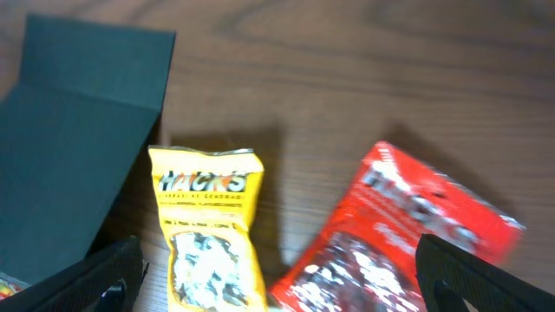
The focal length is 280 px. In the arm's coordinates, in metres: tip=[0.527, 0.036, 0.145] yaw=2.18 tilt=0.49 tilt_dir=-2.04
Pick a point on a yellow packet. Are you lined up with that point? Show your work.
Yellow packet: at (212, 234)
Spot straight below the gripper: (319, 195)
Offset right in the image ≈ -0.084 m
Offset up in the image ≈ -0.032 m
Image right, in the arm's axes = (cos(yaw), sin(yaw)) = (cos(2.18), sin(2.18)) = (-0.572, 0.820)
Image up, in the arm's axes = (-sin(yaw), cos(yaw)) = (-0.820, -0.572)
Move = offset right · image right + offset up · image up = -0.084 · (-0.572, 0.820) + (-0.032) · (-0.820, -0.572) = (0.074, -0.051) m
New position = tip + move = (0.527, 0.036) + (0.074, -0.051) = (0.601, -0.015) m
Distance to move = √(0.074² + (-0.051)²) = 0.090 m
Lined up (within 0.02 m)? 0.090 ≥ 0.02, so no
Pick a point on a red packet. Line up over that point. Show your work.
Red packet: at (407, 243)
Spot straight below the gripper: (319, 195)
Offset right in the image ≈ 0.066 m
Offset up in the image ≈ -0.028 m
Image right, in the arm's axes = (cos(yaw), sin(yaw)) = (cos(2.18), sin(2.18)) = (-0.572, 0.820)
Image up, in the arm's axes = (-sin(yaw), cos(yaw)) = (-0.820, -0.572)
Move = offset right · image right + offset up · image up = 0.066 · (-0.572, 0.820) + (-0.028) · (-0.820, -0.572) = (-0.015, 0.070) m
New position = tip + move = (0.527, 0.036) + (-0.015, 0.070) = (0.512, 0.106) m
Distance to move = √((-0.015)² + 0.070²) = 0.072 m
Lined up to begin with (within 0.02 m)? 0.072 ≥ 0.02, so no
